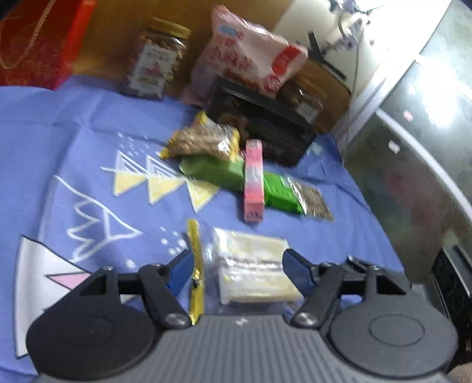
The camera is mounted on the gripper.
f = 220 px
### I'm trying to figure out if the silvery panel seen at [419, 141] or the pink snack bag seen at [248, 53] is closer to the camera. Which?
the pink snack bag

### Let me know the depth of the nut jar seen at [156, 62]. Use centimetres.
30.5 cm

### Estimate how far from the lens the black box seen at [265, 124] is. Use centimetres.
34.5 cm

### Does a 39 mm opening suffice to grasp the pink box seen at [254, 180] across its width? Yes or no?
yes

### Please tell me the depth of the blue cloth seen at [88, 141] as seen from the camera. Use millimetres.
192 mm

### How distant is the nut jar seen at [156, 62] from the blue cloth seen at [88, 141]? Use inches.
8.3 in

